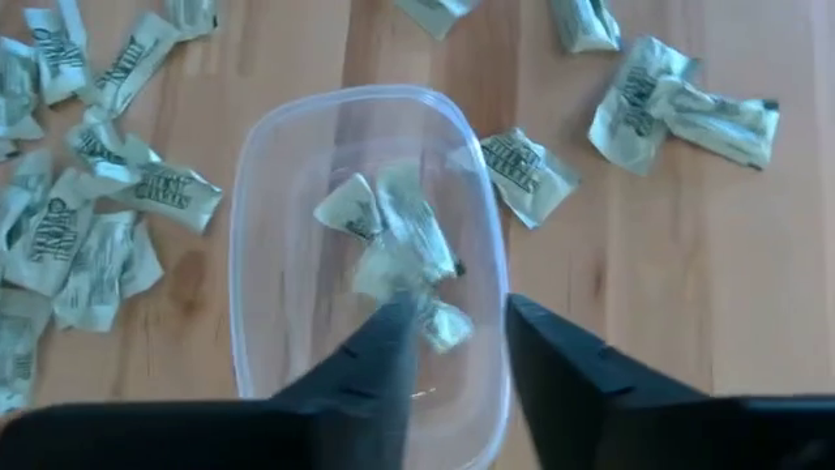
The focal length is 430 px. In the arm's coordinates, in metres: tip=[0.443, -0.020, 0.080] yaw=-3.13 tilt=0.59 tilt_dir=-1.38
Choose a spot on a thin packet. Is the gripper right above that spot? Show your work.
Thin packet: at (535, 180)
Spot straight below the gripper: (469, 317)
Error right in the image ≈ 0.032 m
Error up in the image ≈ 0.062 m
Image right, in the arm's axes = (cos(yaw), sin(yaw)) = (cos(-3.13), sin(-3.13)) = (-1.000, -0.012)
Image up, in the arm's axes = (-sin(yaw), cos(yaw)) = (0.012, -1.000)
Move = error right · image right + error up · image up = 0.032 · (-1.000, -0.012) + 0.062 · (0.012, -1.000) = (-0.031, -0.062) m
New position = tip + move = (0.443, -0.020) + (-0.031, -0.062) = (0.412, -0.082) m
Length of the move = √((-0.031)² + (-0.062)²) = 0.069 m
Lined up (within 0.02 m)? 0.069 ≥ 0.02, so no
